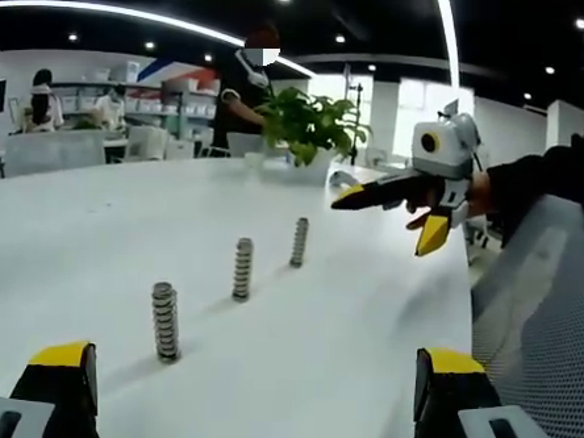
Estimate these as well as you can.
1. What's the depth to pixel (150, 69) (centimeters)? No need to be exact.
around 380 centimeters
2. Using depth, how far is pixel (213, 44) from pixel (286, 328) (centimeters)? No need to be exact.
around 544 centimeters
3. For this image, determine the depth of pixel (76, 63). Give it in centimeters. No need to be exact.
around 287 centimeters
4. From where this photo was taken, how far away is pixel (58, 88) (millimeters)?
around 2753 millimeters
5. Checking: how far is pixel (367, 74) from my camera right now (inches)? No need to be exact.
around 185 inches
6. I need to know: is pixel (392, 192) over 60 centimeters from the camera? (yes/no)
no
